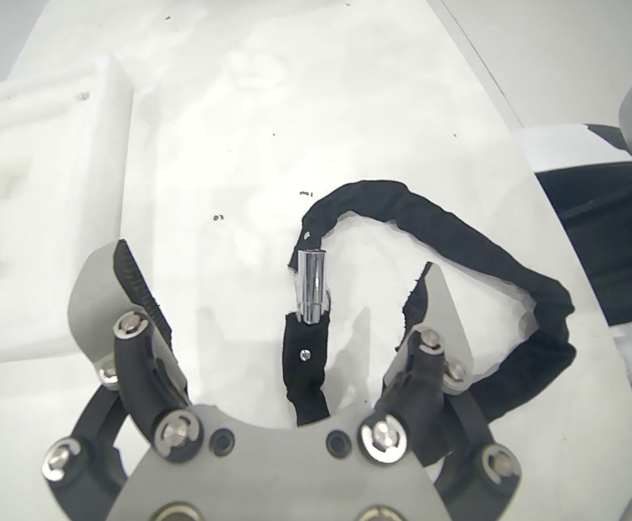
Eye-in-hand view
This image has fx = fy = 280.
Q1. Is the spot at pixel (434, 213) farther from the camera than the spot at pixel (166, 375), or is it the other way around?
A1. the spot at pixel (434, 213)

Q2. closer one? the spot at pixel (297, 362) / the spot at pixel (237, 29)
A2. the spot at pixel (297, 362)

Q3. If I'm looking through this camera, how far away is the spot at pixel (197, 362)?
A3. roughly 7.5 inches

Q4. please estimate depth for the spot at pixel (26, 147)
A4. roughly 8.6 inches

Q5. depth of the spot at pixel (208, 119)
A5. roughly 10.6 inches

